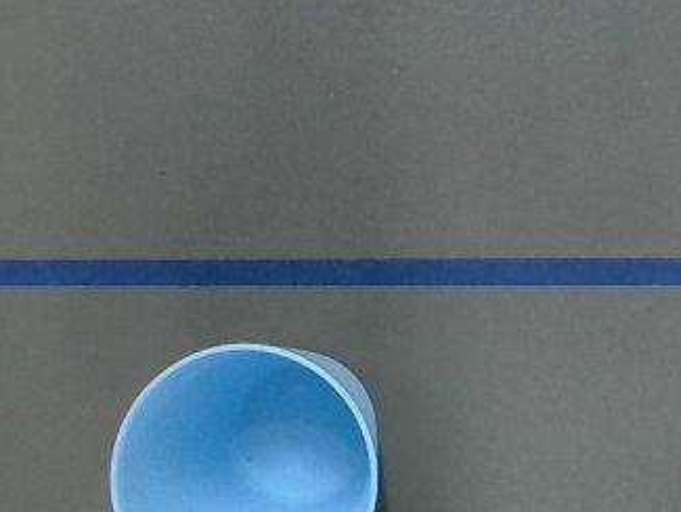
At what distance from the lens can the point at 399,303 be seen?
0.36 m

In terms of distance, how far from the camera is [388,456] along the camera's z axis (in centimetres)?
36.1

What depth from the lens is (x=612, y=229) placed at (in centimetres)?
34.6

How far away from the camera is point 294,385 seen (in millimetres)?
362

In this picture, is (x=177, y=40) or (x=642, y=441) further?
(x=177, y=40)

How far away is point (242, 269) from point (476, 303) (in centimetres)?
8.8

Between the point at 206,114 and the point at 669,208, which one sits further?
the point at 206,114

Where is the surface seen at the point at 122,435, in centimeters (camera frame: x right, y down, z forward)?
(-6.2, 5.2, 29.1)

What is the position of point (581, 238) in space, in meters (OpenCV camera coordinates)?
(0.088, -0.006, 0.347)

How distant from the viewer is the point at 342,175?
360 mm

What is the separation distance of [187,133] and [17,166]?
65 mm

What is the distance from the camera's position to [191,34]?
1.206 feet

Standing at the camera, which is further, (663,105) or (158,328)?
(158,328)

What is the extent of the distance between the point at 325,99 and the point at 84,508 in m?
0.18

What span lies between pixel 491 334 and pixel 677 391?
71 mm

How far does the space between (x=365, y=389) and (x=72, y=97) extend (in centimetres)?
15.4

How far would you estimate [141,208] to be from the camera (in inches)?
14.65

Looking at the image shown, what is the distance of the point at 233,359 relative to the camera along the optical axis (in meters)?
0.32

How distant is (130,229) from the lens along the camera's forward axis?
37.3 centimetres

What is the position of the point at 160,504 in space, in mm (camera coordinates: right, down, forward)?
(-55, 77, 311)

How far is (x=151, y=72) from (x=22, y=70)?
0.05m
